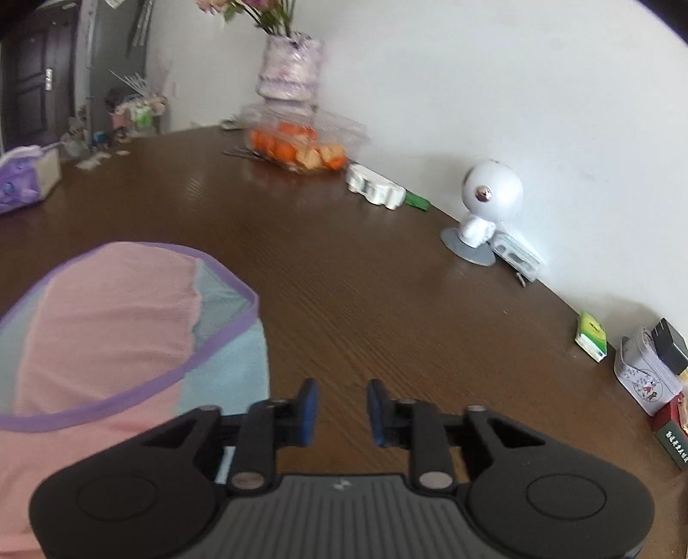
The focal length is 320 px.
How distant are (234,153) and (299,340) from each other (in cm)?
43.4

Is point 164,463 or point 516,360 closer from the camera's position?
point 164,463

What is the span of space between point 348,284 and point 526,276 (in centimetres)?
25.8

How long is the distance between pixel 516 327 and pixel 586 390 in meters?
0.113

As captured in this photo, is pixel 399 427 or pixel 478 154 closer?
pixel 399 427

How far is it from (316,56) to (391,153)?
0.910ft

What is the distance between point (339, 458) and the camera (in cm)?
18.7

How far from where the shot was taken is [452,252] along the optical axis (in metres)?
0.395

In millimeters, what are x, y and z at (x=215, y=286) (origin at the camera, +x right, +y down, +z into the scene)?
(-113, -23, 267)

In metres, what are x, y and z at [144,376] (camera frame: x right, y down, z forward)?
(-0.137, 0.045, 0.188)

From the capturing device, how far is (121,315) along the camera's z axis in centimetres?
21.8

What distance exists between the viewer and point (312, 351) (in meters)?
0.243

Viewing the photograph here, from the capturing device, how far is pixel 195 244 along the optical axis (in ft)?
0.998

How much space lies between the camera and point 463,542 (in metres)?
0.039

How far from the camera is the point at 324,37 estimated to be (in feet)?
1.621

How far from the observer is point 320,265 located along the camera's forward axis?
0.318 metres

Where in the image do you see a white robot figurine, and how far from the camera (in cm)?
(485, 206), 34.1 cm

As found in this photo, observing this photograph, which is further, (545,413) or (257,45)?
(257,45)
